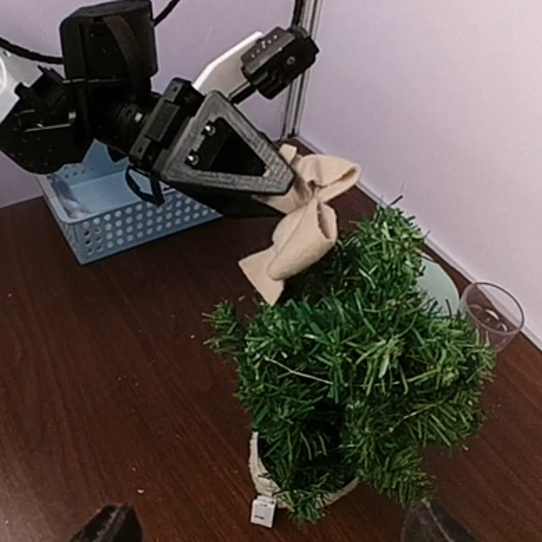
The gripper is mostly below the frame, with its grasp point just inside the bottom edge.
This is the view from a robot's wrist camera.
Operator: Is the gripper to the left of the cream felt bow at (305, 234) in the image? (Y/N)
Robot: Y.
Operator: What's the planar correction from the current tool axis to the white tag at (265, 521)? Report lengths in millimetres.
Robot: left 2 and down 253
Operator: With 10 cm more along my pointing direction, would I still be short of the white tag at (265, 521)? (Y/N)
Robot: Y.
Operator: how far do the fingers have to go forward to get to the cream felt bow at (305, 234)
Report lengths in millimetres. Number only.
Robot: 191
